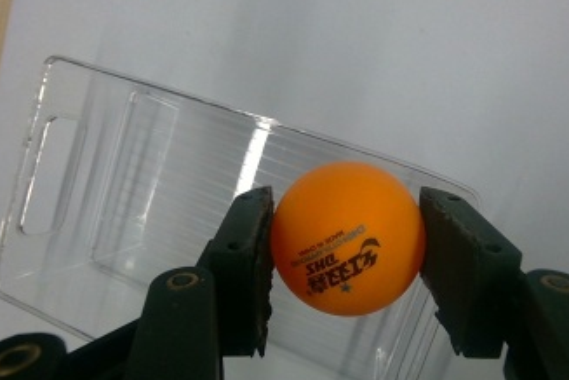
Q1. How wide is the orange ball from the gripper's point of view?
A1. Best guess: 0.034m.

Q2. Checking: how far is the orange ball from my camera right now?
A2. It's 0.074m away.

